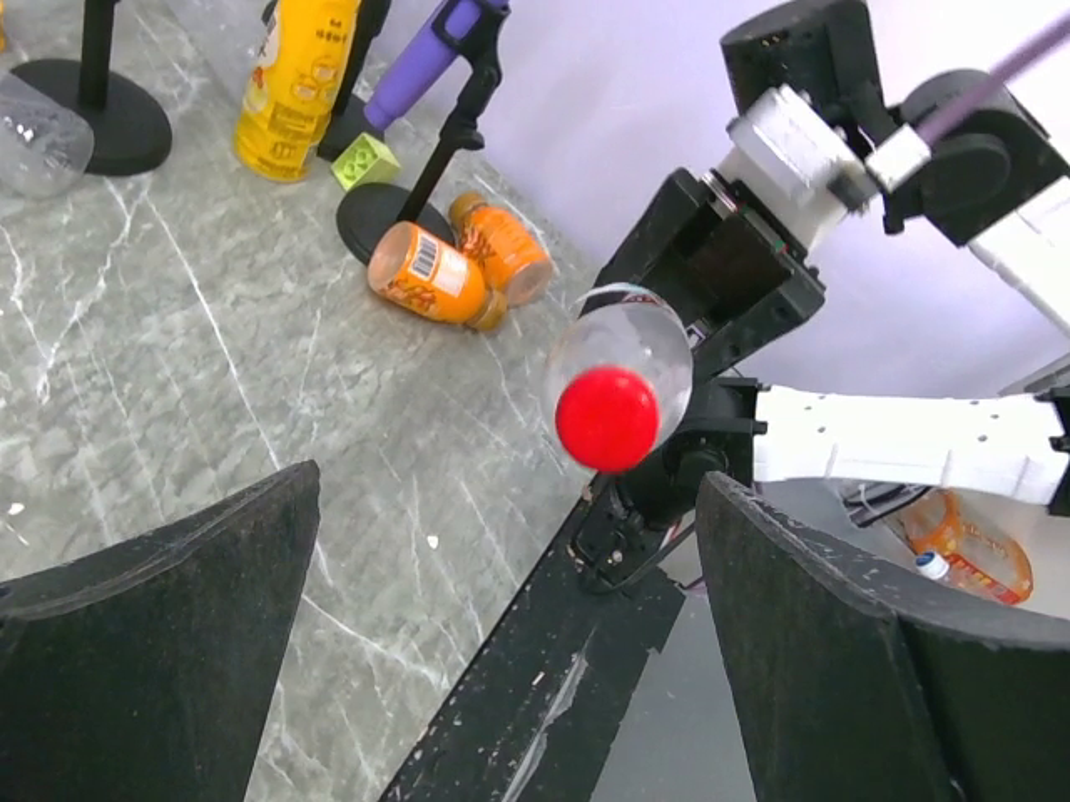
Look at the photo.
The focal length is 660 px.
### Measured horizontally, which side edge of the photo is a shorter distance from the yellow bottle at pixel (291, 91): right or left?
left

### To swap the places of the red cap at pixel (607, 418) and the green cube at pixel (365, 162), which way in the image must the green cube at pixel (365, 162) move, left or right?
right

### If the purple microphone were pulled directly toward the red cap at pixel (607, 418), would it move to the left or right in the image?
right

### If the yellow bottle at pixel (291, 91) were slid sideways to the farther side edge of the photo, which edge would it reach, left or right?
right

